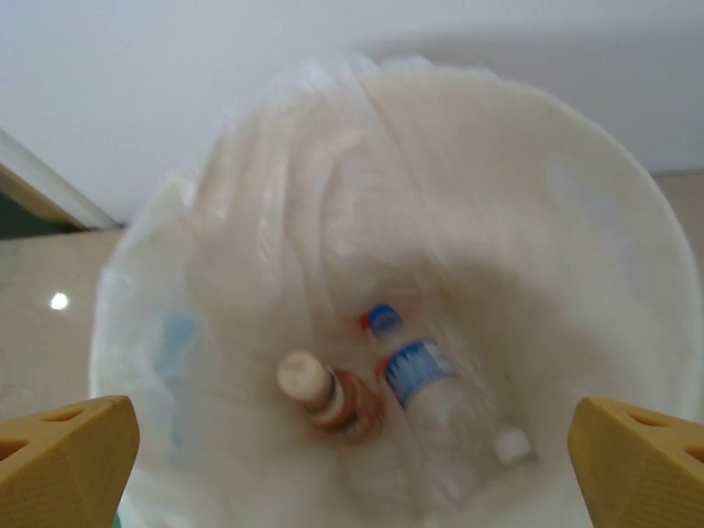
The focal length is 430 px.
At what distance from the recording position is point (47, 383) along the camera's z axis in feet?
1.87

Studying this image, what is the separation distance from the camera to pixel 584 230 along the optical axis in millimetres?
231

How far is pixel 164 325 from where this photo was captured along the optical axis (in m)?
0.22

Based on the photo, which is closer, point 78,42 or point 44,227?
point 78,42

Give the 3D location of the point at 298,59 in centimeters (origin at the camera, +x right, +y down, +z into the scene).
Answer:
(-4.9, -19.6, 41.9)

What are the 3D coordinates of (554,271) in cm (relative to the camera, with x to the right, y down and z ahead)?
(13.2, 0.6, 27.7)

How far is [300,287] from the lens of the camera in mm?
350

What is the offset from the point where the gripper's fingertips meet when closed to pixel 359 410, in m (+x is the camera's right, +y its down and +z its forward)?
(0.008, 0.093, 0.274)

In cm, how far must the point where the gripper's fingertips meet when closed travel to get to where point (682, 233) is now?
15.1

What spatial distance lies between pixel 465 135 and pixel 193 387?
21.4 cm

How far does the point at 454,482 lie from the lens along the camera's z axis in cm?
38.9

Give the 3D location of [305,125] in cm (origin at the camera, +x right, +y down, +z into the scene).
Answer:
(-2.8, -8.6, 27.4)

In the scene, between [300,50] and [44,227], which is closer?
[300,50]

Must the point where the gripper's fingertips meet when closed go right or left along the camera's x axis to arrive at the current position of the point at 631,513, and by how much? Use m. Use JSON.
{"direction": "right", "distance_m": 0.048}

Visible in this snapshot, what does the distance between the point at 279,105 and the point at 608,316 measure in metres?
0.22

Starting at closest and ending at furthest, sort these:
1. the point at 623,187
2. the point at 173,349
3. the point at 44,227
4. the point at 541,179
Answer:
the point at 623,187 → the point at 173,349 → the point at 541,179 → the point at 44,227

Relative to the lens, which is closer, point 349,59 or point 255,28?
point 349,59

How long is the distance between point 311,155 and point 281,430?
211 mm

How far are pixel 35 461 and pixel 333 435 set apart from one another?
0.37m

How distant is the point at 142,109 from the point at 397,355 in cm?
40.1

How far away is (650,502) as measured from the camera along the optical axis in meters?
0.07

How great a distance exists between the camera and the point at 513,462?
0.38 metres

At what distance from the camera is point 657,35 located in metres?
0.37

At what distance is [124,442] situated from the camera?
0.09 m

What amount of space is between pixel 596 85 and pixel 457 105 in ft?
0.84

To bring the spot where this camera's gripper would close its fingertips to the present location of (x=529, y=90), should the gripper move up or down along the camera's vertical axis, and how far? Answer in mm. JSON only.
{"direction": "up", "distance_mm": 119}

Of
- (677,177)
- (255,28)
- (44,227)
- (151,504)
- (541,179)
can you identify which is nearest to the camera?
(151,504)
